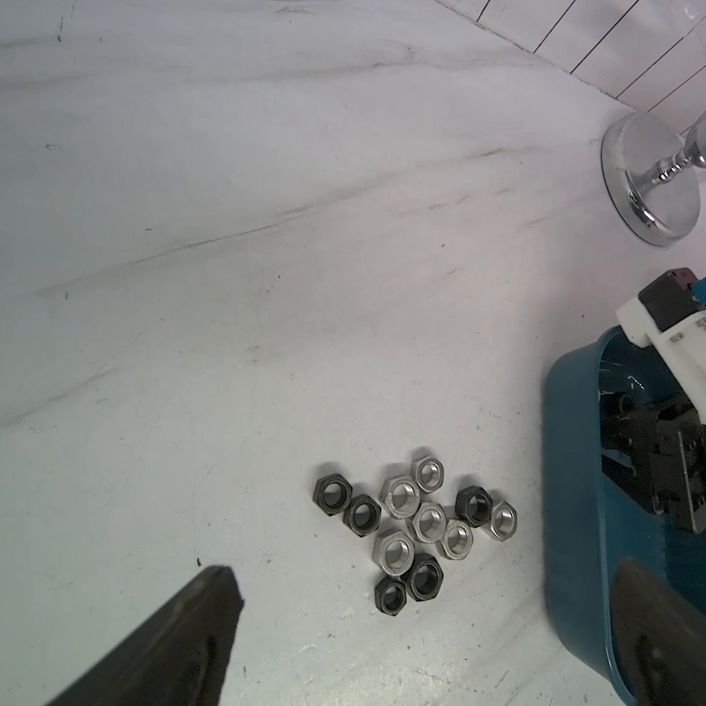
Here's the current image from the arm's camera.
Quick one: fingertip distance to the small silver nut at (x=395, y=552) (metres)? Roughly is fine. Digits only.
0.18
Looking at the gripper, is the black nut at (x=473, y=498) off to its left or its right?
right
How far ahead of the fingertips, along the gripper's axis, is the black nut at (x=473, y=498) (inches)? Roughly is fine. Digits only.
6
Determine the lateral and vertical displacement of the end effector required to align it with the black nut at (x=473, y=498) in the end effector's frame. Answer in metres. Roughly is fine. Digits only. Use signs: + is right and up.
0.05, -0.13
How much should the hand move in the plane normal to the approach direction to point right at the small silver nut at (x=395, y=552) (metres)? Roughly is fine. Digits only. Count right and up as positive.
-0.01, -0.14
